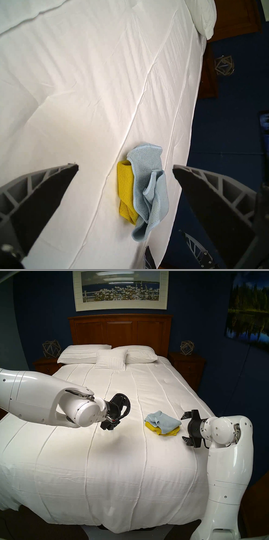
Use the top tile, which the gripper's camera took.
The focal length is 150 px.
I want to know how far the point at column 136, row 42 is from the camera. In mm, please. about 360 millimetres
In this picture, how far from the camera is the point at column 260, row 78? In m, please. about 1.431 metres
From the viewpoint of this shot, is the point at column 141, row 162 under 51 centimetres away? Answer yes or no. yes
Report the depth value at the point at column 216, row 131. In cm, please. about 145.3 centimetres
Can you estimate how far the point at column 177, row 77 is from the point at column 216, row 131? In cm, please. about 108.1 centimetres
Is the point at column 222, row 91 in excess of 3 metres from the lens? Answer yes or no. no
